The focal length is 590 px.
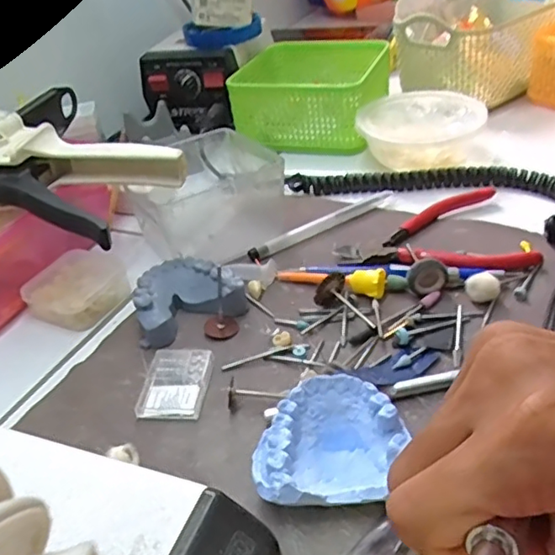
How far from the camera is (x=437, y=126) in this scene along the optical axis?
18.90 inches

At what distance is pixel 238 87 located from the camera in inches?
21.10

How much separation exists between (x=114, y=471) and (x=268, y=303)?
0.183 meters

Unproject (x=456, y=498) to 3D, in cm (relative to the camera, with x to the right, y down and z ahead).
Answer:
(4.6, 5.7, 15.4)

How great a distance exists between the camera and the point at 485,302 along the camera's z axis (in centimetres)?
35.1

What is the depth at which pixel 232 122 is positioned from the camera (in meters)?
0.559

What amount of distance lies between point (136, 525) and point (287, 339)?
169 mm

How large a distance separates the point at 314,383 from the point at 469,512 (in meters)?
0.131

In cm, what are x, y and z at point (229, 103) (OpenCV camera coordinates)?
(-4.5, -16.2, 55.2)

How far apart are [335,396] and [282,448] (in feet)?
0.125

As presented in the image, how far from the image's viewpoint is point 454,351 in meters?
0.320

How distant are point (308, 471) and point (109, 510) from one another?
9.7 cm

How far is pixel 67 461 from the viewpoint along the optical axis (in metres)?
0.211

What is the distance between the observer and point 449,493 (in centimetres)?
15.5

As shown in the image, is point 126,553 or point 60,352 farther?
point 60,352

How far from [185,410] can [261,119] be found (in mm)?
319

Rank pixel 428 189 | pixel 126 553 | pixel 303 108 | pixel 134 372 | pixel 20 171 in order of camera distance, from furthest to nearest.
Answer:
pixel 303 108 > pixel 428 189 > pixel 20 171 > pixel 134 372 > pixel 126 553

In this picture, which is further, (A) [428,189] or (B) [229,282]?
(A) [428,189]

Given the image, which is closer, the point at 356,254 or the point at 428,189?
the point at 356,254

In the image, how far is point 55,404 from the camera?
320 millimetres

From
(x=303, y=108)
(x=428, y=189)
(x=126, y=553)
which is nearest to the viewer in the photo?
(x=126, y=553)

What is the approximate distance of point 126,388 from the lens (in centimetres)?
32.9

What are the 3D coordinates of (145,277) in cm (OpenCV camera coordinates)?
(-8.4, 0.0, 37.6)
